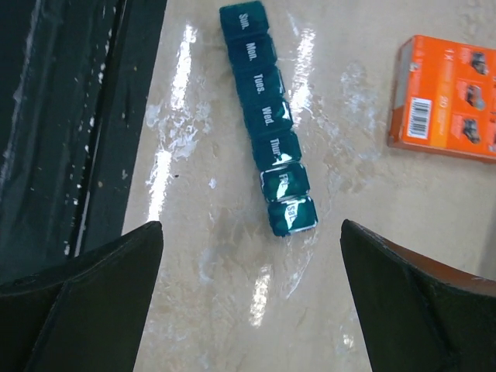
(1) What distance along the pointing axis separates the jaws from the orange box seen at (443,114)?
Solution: Approx. 0.143 metres.
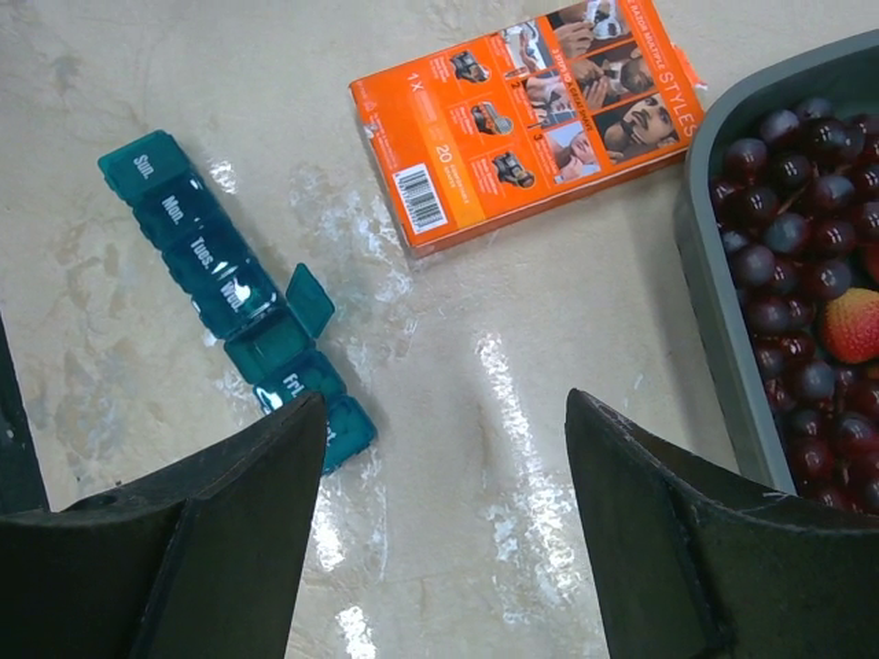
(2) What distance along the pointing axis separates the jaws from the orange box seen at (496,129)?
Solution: Approx. 0.186 metres.
